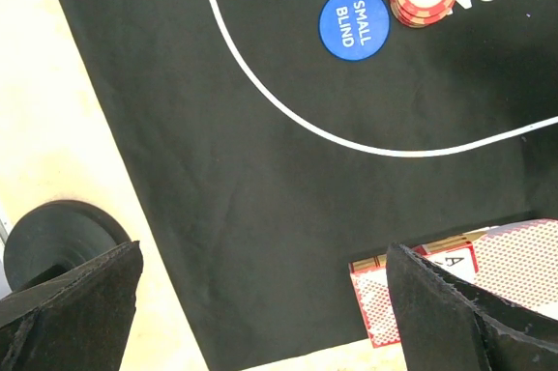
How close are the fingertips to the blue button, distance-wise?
20.2 centimeters
